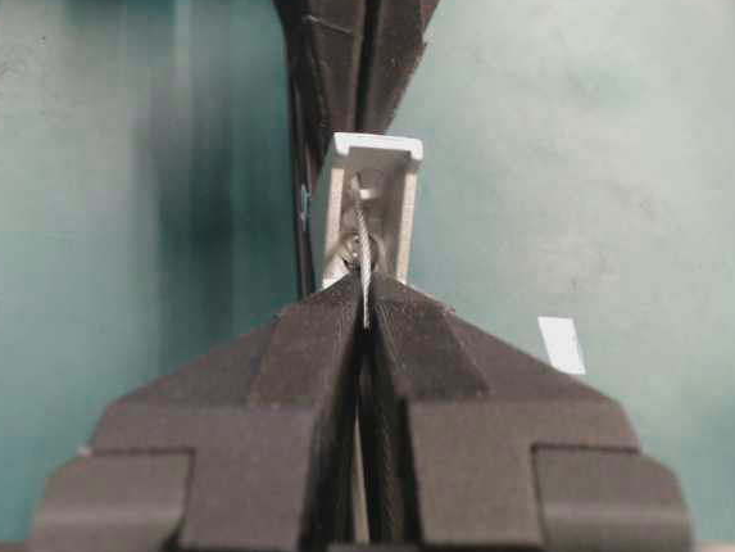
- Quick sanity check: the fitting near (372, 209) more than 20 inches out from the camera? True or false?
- False.
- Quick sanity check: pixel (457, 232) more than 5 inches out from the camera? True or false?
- True.
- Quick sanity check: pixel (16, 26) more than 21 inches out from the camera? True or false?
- False.
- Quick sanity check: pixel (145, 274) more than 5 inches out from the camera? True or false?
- True.
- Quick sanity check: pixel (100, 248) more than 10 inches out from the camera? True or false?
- False.
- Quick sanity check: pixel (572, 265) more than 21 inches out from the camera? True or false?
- False.
